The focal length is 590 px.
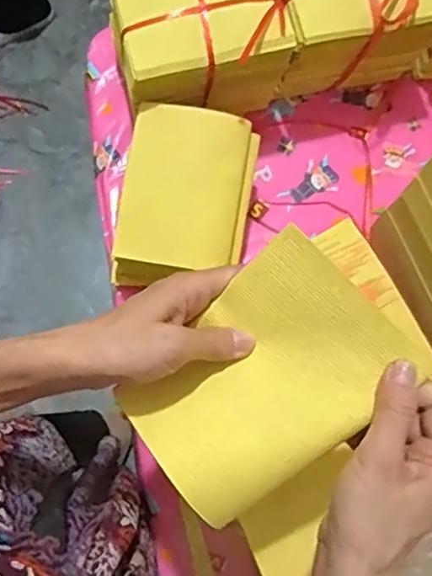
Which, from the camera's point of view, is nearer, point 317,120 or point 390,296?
point 390,296

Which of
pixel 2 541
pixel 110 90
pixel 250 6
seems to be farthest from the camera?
pixel 110 90

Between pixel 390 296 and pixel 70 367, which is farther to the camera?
pixel 390 296

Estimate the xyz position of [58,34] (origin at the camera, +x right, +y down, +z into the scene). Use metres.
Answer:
(-0.420, -0.678, 1.543)

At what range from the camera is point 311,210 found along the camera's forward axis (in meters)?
0.685

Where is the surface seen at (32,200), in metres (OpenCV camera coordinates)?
(-0.455, -0.218, 1.443)

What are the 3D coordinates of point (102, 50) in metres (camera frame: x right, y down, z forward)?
(-0.137, -0.288, 0.702)

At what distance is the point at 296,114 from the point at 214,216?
0.689 feet

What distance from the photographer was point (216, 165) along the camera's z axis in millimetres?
586

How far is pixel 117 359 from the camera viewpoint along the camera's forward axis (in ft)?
1.088

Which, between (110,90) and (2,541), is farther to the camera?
(110,90)

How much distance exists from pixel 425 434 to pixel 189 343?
148 millimetres

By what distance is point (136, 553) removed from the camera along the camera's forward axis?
1.592 feet

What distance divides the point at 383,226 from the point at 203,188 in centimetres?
20.0

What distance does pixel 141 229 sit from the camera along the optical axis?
591mm

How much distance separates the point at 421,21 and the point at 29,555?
589mm

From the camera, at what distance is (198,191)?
0.588 m

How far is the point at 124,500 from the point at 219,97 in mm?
416

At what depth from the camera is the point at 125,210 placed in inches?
23.36

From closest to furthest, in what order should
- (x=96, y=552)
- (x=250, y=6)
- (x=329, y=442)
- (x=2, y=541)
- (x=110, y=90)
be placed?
(x=2, y=541)
(x=329, y=442)
(x=96, y=552)
(x=250, y=6)
(x=110, y=90)

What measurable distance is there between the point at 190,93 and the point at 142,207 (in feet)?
0.432

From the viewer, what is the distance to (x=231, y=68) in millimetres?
581

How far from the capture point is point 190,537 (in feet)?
1.963
